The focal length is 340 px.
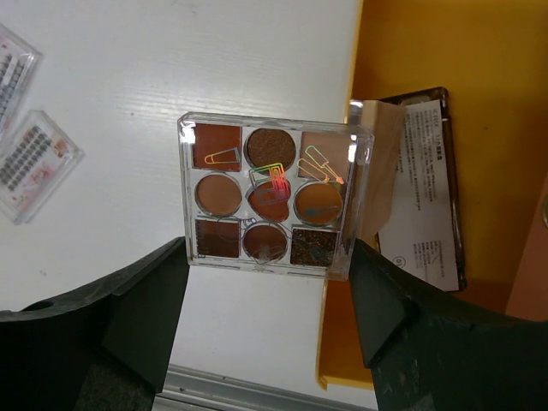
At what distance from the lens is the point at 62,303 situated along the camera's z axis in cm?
7.6

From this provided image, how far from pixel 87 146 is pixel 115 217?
0.260 feet

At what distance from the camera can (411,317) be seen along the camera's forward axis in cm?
7.6

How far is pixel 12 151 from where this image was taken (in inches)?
14.21

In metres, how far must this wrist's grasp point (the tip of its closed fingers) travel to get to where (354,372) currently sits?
0.095

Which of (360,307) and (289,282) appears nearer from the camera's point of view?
(360,307)

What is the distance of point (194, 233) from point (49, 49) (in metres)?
0.325

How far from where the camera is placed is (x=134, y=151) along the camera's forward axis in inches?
13.48

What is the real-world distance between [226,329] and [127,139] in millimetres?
230

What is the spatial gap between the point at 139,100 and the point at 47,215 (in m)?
0.173

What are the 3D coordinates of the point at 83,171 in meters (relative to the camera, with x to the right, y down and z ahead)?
(-0.211, -0.033, 0.355)

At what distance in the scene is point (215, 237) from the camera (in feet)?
0.434

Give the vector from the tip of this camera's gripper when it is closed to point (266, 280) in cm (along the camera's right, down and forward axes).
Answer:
(-1.0, 6.2, 20.5)

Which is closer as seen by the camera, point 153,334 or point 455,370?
point 455,370

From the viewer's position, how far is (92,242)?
373 mm

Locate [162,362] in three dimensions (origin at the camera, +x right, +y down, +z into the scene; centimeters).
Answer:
(-4.1, 5.4, 11.4)

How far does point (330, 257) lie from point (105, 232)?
318 mm

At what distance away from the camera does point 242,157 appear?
0.122 metres

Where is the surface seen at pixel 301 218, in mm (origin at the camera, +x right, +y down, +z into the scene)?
(8, 6, 127)

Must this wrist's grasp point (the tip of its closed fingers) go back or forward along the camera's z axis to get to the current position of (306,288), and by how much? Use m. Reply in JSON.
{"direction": "forward", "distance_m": 0.201}

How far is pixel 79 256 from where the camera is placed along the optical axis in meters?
0.379

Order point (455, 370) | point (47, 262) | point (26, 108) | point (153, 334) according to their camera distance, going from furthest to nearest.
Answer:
point (47, 262) → point (26, 108) → point (153, 334) → point (455, 370)

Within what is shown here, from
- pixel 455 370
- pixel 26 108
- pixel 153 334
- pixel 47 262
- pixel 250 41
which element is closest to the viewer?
pixel 455 370

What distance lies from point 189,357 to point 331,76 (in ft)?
1.124

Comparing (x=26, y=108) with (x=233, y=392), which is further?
(x=233, y=392)

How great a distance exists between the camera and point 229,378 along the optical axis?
0.391 metres

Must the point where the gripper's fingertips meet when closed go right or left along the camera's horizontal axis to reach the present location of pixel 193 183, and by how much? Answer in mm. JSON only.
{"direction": "left", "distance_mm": 27}
